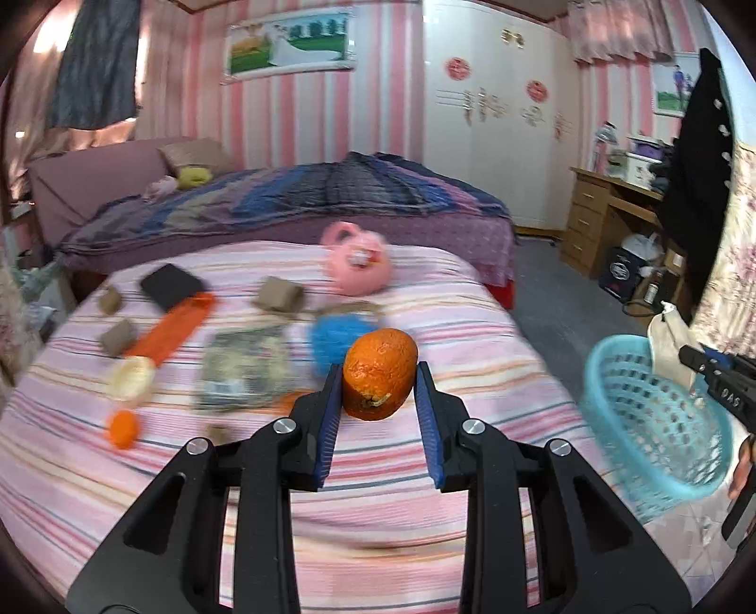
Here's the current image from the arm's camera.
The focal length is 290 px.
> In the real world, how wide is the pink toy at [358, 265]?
3.0 inches
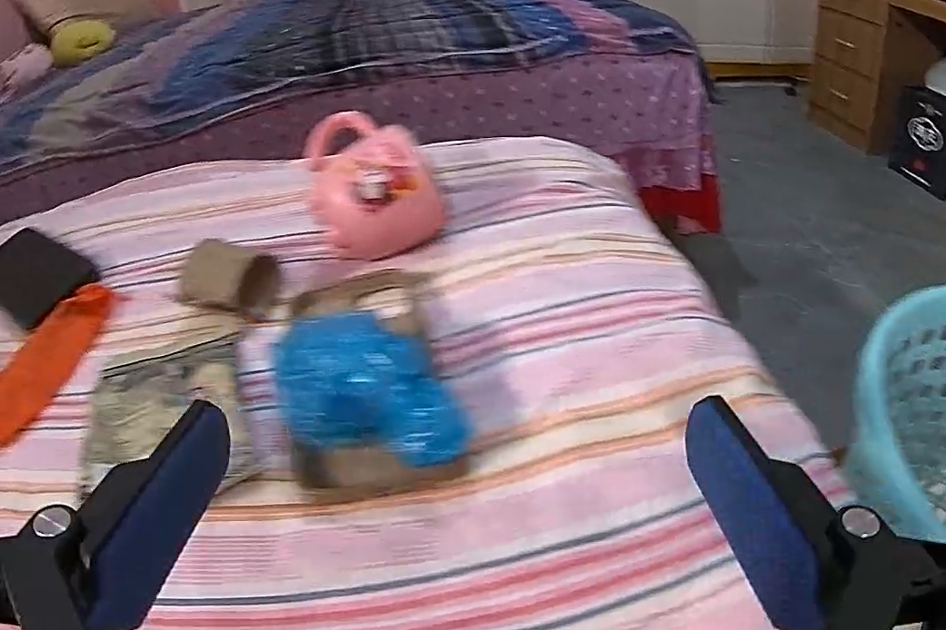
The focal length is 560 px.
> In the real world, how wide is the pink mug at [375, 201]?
3.0 inches
